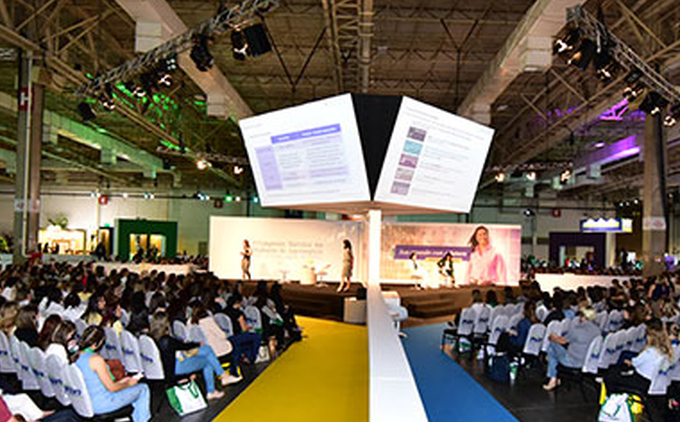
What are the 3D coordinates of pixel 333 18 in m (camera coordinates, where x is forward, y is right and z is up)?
(11.00, -0.08, 3.56)

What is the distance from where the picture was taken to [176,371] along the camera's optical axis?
5.77 meters

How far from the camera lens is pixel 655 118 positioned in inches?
585

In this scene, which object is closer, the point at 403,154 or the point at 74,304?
the point at 74,304

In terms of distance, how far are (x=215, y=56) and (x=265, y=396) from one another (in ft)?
37.2

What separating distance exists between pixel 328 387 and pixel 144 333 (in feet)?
7.68

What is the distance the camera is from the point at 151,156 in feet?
90.7

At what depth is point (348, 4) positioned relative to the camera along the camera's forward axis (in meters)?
10.3

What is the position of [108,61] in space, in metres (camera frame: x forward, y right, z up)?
(16.10, -6.20, 3.95)

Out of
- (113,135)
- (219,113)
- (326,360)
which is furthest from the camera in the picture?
(113,135)

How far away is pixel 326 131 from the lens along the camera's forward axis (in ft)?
32.7

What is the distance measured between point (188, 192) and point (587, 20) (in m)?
28.9

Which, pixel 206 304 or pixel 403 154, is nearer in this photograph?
pixel 206 304

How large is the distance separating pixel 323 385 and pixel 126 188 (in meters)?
30.0

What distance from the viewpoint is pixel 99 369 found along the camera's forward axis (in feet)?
13.8

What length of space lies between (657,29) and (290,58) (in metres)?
8.81

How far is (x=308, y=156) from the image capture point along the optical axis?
1041 centimetres

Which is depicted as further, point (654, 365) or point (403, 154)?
point (403, 154)

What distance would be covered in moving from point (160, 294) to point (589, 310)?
6.02m

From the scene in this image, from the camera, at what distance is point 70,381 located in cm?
417

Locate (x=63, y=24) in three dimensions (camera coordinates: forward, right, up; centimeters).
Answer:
(1416, -644, 432)

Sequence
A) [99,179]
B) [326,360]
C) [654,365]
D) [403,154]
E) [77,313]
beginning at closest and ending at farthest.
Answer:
1. [654,365]
2. [77,313]
3. [326,360]
4. [403,154]
5. [99,179]

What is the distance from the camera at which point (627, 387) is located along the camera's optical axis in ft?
17.0
